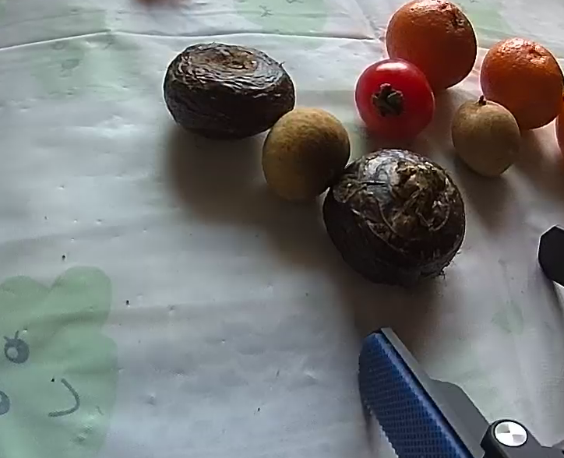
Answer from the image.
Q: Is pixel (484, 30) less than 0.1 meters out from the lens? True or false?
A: false
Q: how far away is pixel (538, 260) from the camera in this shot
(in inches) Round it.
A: 6 inches.
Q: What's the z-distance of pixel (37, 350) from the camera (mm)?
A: 105 millimeters, roughly.
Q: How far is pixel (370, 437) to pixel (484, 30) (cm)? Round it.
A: About 22 centimeters, straight-line.
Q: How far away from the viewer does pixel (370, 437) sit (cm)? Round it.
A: I'd estimate 11 centimeters.
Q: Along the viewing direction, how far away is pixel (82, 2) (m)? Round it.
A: I'd say 0.18 meters.
